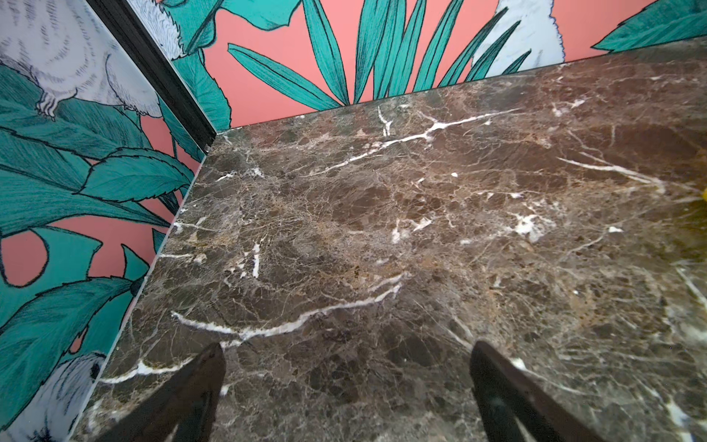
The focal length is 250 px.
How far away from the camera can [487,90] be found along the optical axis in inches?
13.75

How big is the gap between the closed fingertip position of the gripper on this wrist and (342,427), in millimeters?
115

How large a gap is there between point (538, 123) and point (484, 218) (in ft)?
0.50

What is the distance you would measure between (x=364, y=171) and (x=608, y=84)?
1.050 ft

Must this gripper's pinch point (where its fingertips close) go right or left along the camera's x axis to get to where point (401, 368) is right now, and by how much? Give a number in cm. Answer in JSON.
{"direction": "right", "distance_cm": 4.1}

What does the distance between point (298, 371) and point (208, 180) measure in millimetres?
285

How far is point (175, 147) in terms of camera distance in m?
0.42

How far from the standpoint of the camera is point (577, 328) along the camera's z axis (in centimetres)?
17.5

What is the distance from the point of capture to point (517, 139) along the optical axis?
11.29 inches

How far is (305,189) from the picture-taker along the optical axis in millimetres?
312

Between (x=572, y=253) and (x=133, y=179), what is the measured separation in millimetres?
505

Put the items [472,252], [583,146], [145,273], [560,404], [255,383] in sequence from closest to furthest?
[560,404] < [255,383] < [472,252] < [583,146] < [145,273]

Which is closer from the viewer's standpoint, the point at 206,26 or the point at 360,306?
the point at 360,306

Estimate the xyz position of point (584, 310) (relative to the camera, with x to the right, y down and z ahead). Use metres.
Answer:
(0.173, 0.065, 0.180)

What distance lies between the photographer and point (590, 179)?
9.41 inches

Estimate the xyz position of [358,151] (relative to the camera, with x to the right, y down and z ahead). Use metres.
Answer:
(0.013, -0.080, 0.333)

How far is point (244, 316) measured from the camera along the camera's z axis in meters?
0.23

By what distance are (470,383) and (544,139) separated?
0.841ft

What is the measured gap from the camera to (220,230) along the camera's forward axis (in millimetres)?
302

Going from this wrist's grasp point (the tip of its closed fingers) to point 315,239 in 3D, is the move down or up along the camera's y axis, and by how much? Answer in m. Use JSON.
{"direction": "up", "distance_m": 0.027}

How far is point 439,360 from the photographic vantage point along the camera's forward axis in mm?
181

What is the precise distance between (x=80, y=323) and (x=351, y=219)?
30.6 cm

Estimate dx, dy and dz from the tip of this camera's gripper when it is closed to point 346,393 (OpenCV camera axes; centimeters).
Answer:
(0.0, 7.2, 8.7)

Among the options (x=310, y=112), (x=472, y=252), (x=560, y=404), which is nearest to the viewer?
(x=560, y=404)

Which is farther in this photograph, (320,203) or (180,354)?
(320,203)

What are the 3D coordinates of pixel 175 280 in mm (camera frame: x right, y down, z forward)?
(-188, 67, 271)
